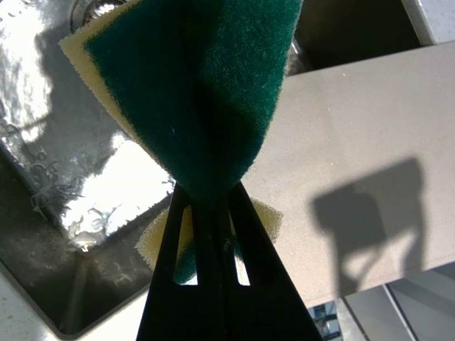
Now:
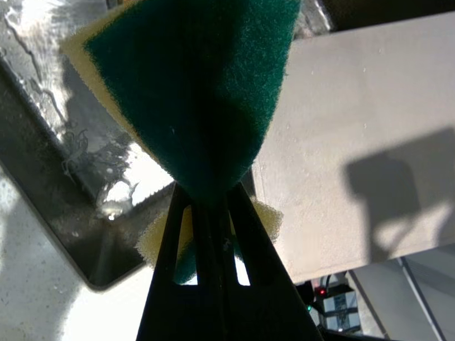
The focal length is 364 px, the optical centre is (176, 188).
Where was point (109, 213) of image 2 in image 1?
[82, 245]
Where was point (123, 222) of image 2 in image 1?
[97, 254]
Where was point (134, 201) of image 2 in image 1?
[107, 231]
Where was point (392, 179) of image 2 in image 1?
[359, 214]
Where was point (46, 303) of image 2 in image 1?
out of view
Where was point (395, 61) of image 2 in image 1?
[358, 99]
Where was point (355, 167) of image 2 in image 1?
[322, 202]
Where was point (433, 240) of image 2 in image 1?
[400, 271]
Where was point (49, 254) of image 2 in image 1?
[16, 307]
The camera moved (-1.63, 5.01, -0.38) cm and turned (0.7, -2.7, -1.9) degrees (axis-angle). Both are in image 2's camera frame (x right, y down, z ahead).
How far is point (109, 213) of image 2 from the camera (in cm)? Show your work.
Match in image 1: (82, 245)
Lens distortion: small
Corrected for the turn = (82, 245) rotated by (-0.7, 2.7, 1.9) degrees = (98, 246)
Disparity in y = 246 - 213 = 33 px
Pixels from centre = 246 - 188 = 58 px
Depth = (focal length × move down - pixels from centre × move ahead) / disparity = (364 × 5.01 - 58 × (-0.38)) / 33 = (1823.64 - (-22.04)) / 33 = 1845.68 / 33 = 55.9 cm
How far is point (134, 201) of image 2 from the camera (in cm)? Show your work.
Match in image 1: (107, 231)
Lens distortion: small
Corrected for the turn = (107, 231) rotated by (-0.7, 2.7, 1.9) degrees = (123, 233)
Disparity in y = 233 - 201 = 32 px
Pixels from centre = 233 - 188 = 45 px
Depth = (focal length × move down - pixels from centre × move ahead) / disparity = (364 × 5.01 - 45 × (-0.38)) / 32 = (1823.64 - (-17.1)) / 32 = 1840.74 / 32 = 57.5 cm
